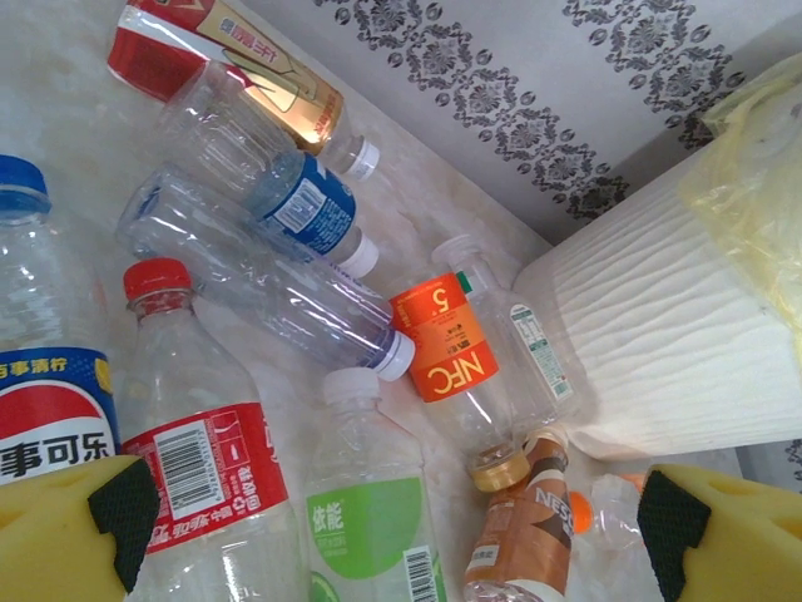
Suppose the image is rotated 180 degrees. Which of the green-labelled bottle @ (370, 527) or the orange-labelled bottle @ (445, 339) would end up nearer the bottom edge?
the orange-labelled bottle
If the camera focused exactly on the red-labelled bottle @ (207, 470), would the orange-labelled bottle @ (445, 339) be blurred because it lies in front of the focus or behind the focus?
behind the focus
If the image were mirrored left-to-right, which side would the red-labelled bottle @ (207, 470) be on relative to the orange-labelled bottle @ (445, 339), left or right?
right
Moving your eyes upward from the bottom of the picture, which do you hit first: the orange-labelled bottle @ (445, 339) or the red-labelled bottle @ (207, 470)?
the red-labelled bottle
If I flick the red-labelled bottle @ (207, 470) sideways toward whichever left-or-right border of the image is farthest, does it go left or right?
right
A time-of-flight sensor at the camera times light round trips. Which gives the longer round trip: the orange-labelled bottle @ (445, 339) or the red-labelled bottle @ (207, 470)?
the orange-labelled bottle
